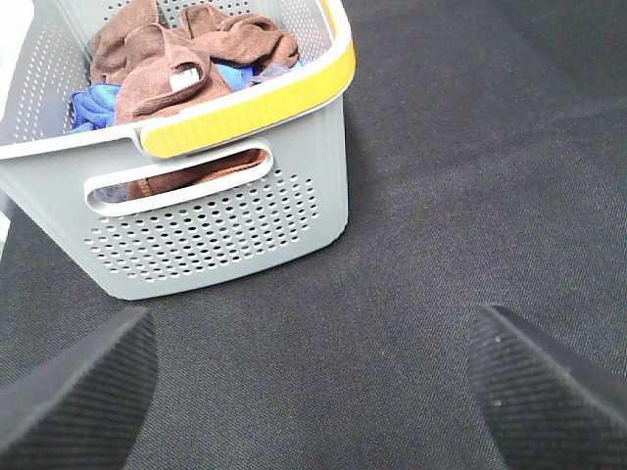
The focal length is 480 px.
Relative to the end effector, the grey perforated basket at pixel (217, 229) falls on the left.
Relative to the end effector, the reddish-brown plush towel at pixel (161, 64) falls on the left.
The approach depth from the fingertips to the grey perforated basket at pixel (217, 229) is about 24cm.
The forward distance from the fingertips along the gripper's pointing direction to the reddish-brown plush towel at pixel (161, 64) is 41cm.
